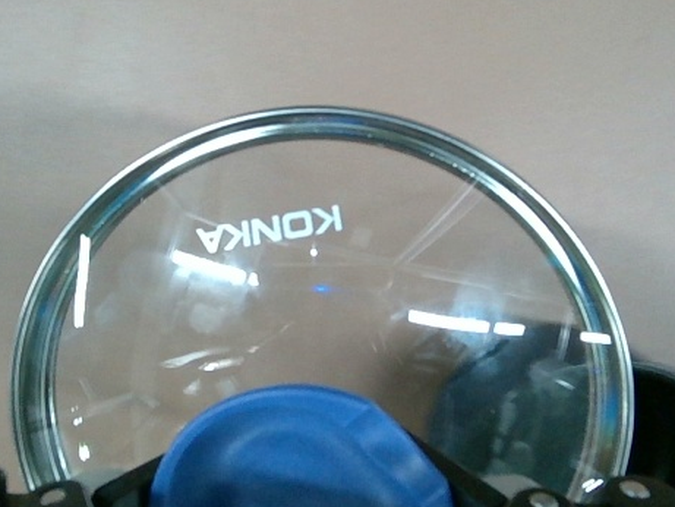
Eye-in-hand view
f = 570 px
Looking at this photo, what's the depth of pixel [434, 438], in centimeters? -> approx. 28.8 centimeters
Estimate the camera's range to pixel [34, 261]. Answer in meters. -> approx. 0.358 meters
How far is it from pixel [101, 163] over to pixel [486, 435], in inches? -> approx. 10.6 inches
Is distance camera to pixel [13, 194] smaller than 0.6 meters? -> yes
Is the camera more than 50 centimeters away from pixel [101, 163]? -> no
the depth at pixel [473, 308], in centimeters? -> approx. 29.7 centimeters
